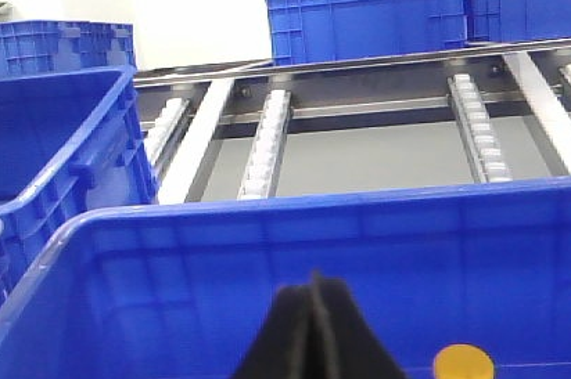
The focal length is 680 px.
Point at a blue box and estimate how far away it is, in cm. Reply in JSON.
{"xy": [405, 17], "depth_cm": 140.0}
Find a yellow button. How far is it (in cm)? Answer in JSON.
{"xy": [463, 370], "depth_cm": 42.8}
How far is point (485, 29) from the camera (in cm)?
163.4
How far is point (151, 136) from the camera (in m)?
1.00
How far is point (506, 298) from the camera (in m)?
0.49
